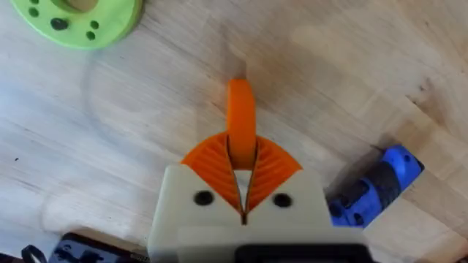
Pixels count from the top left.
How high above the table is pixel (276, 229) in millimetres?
about 178 millimetres
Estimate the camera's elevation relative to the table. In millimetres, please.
about 238 millimetres
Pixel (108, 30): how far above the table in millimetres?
about 19 millimetres
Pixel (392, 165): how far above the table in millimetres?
about 26 millimetres
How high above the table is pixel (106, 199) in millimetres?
about 0 millimetres
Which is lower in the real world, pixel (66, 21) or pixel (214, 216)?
pixel (66, 21)
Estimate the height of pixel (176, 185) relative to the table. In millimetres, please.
about 149 millimetres
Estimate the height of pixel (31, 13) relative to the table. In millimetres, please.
about 19 millimetres
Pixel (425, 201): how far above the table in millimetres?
about 0 millimetres
